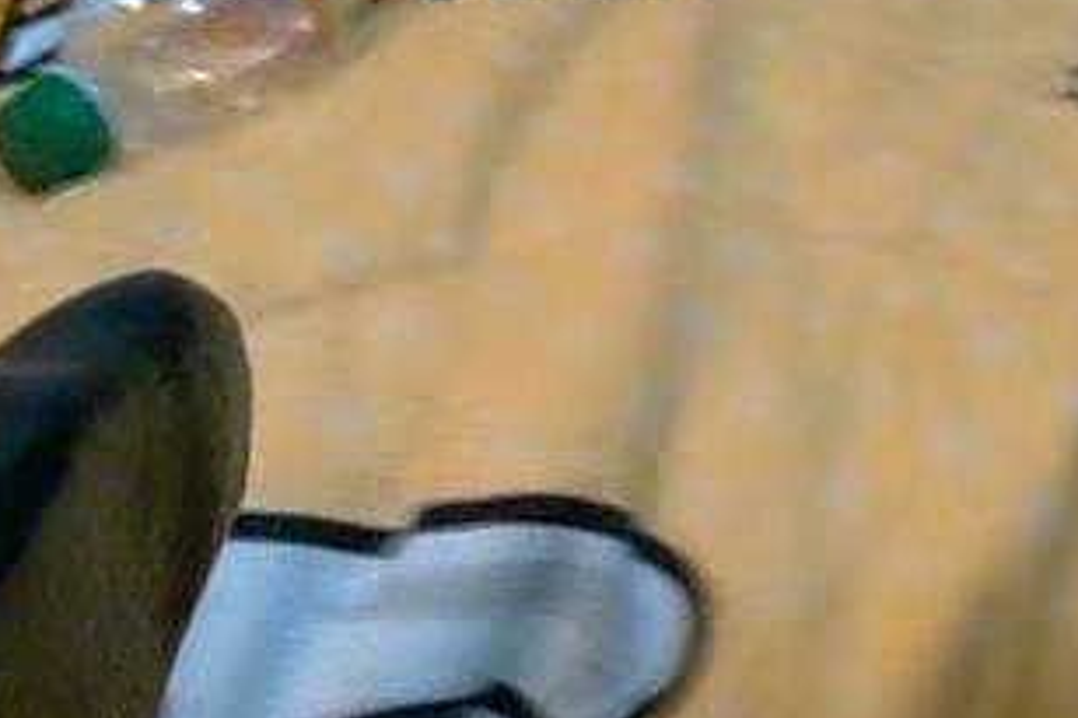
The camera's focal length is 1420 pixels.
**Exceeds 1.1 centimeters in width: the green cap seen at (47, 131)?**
yes

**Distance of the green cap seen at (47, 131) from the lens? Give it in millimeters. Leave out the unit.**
355

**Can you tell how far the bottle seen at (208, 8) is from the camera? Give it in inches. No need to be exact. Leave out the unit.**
16

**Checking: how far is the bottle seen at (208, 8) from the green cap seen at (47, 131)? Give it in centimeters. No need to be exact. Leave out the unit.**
6

